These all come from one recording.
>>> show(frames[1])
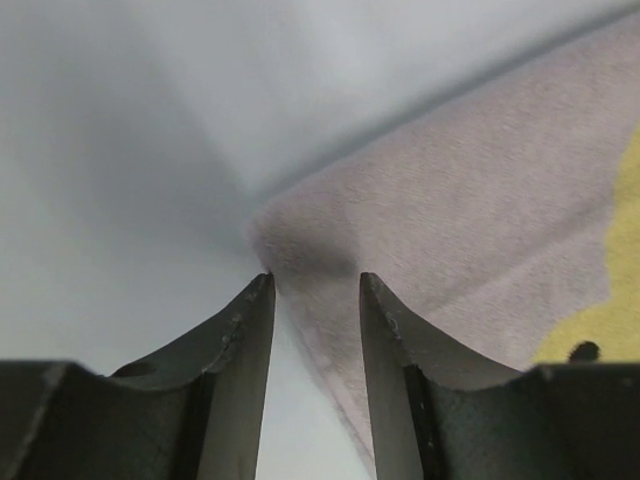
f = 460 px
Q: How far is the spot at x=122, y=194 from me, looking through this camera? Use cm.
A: Approx. 15.0 centimetres
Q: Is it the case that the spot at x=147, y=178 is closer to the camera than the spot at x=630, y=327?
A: Yes
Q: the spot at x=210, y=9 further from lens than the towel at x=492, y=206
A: No
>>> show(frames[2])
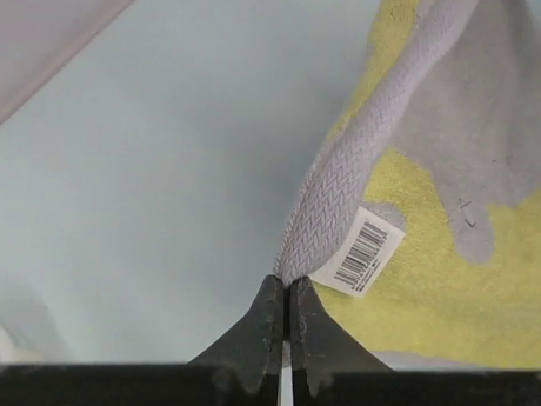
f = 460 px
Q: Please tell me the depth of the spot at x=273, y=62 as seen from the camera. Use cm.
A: Approx. 51.4 centimetres
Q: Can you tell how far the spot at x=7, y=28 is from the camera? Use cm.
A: Approx. 47.9 centimetres
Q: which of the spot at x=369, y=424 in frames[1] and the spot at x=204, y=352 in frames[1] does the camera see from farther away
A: The spot at x=369, y=424 in frames[1]
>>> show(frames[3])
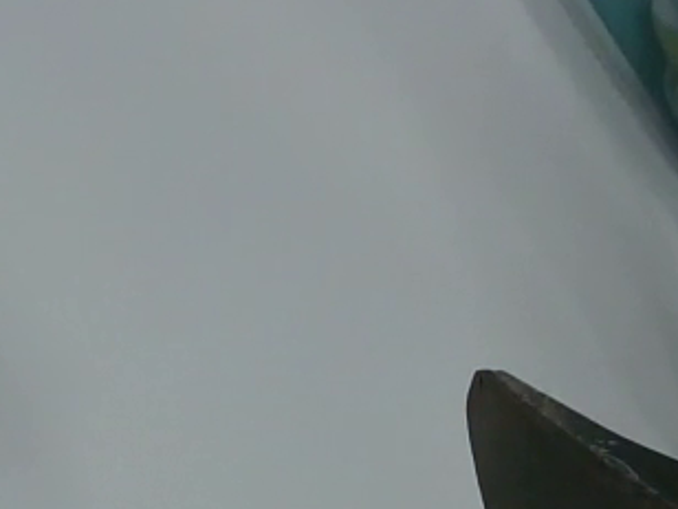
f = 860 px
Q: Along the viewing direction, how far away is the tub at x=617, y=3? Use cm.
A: Approx. 57.5 centimetres
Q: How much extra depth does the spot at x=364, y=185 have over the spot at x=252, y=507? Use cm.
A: Approx. 7.3 centimetres
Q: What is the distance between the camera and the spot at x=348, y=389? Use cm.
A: Approx. 43.4 centimetres
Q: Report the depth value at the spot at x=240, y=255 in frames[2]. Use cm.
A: Approx. 47.2 centimetres
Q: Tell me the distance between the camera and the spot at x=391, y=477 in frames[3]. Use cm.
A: Approx. 43.6 centimetres
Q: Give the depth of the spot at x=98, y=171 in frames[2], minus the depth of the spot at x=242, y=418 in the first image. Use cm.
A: 42.4 centimetres
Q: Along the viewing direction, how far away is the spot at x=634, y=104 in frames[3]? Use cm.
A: Approx. 59.2 centimetres
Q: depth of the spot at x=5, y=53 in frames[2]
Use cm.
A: Approx. 49.6 centimetres
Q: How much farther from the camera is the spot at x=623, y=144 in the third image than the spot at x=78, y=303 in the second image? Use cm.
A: 9.3 centimetres
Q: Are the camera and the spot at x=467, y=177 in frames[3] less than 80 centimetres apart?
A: Yes
